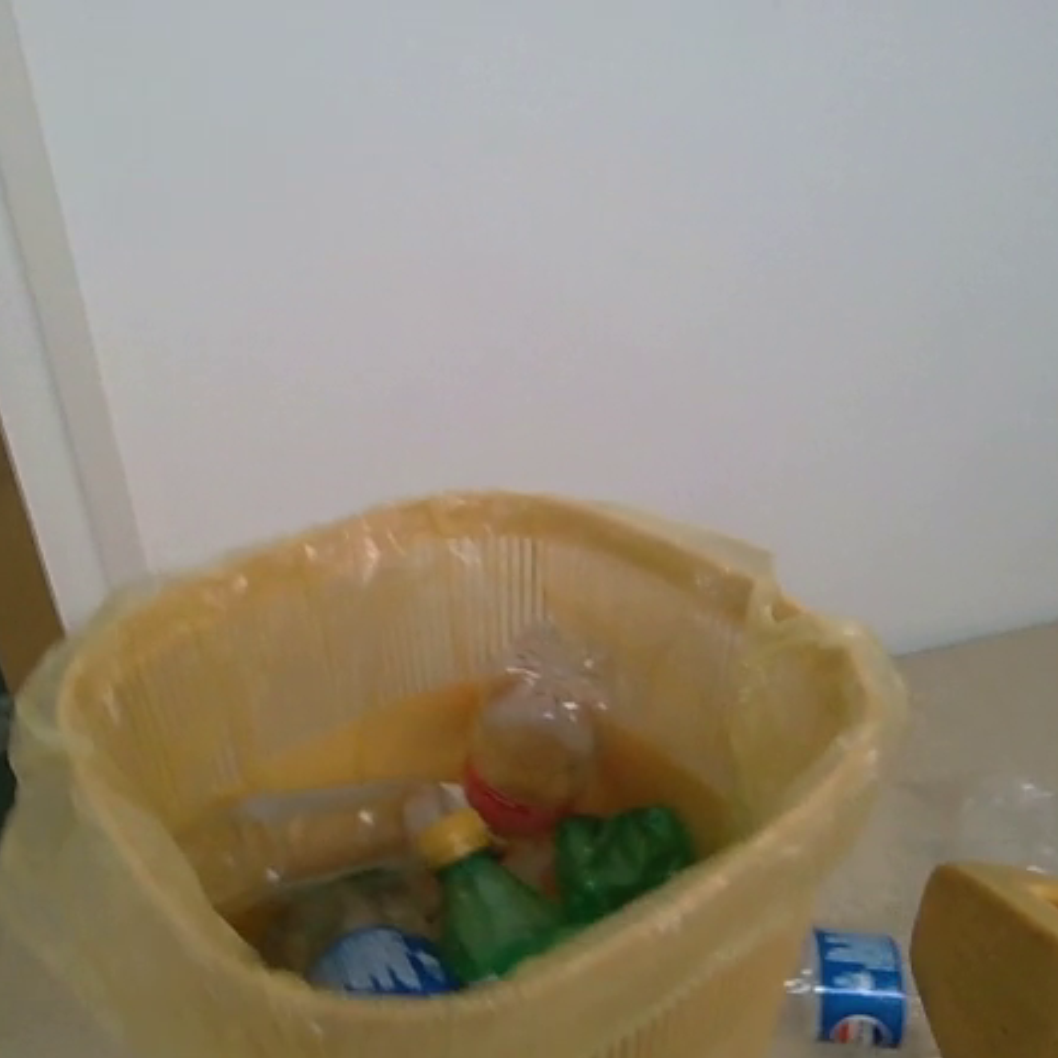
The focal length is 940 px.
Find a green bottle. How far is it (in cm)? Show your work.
Location: (623, 854)
Edges: (558, 878), (684, 824)
Apparent span = √((684 - 558)² + (878 - 824)²) = 137 px
Physical span ≈ 6.3 cm
Depth = focal length × physical span / apparent span = 940 × 6.3 / 137 = 43.2 cm
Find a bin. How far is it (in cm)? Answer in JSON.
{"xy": [313, 660], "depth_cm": 44.0}
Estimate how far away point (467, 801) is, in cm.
46.5
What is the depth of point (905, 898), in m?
0.593
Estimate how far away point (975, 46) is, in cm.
58.9
